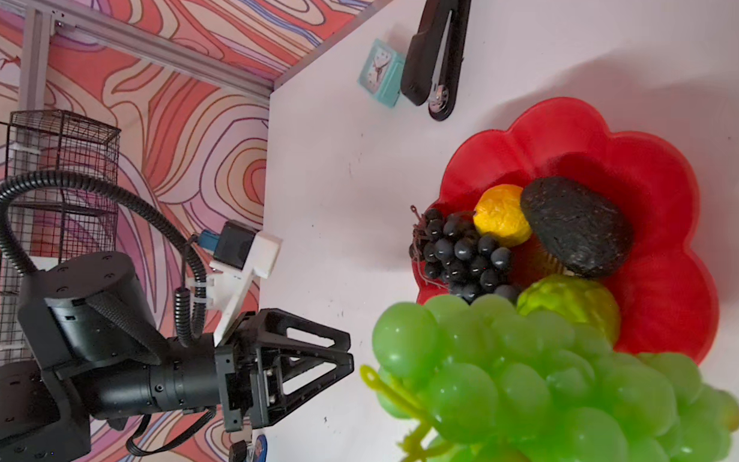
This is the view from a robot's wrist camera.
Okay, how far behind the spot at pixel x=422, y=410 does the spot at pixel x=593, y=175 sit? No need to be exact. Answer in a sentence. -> Measured from the camera, the spot at pixel x=593, y=175 sits behind the spot at pixel x=422, y=410 by 21 centimetres.
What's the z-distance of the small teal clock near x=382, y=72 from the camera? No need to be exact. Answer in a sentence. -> Along the camera's viewing axis, the small teal clock near x=382, y=72 is 53 centimetres out.
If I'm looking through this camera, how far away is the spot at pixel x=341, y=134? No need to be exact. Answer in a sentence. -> In camera coordinates, the spot at pixel x=341, y=134 has a depth of 65 centimetres.
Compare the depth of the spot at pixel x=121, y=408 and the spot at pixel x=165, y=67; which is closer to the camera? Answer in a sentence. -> Of the spot at pixel x=165, y=67 and the spot at pixel x=121, y=408, the one nearer the lens is the spot at pixel x=121, y=408.
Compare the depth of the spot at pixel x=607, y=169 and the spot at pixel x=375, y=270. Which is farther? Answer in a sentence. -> Comparing how far the spot at pixel x=607, y=169 and the spot at pixel x=375, y=270 are from the camera, the farther is the spot at pixel x=375, y=270.
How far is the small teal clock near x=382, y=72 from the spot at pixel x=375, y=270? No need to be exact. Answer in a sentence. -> Taking depth into account, the small teal clock near x=382, y=72 and the spot at pixel x=375, y=270 are 24 centimetres apart.
